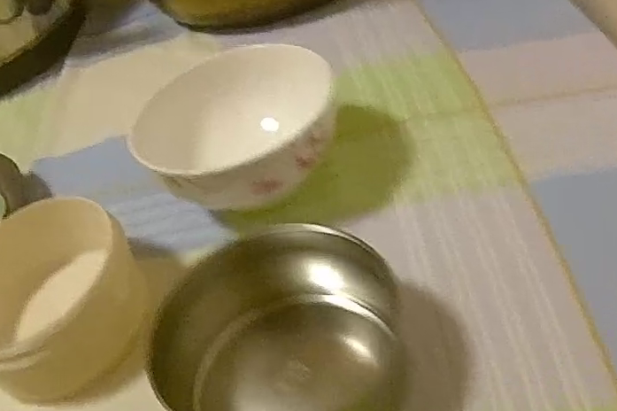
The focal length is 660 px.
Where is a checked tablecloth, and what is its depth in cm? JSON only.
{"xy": [557, 224], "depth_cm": 32.3}
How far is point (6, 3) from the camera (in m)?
0.574
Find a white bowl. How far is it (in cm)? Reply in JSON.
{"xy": [232, 127], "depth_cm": 41.5}
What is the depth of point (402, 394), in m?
0.286
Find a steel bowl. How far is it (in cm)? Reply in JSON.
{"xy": [276, 348], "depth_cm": 33.1}
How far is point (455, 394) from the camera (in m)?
0.284
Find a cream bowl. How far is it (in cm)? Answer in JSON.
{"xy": [43, 298], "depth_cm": 41.7}
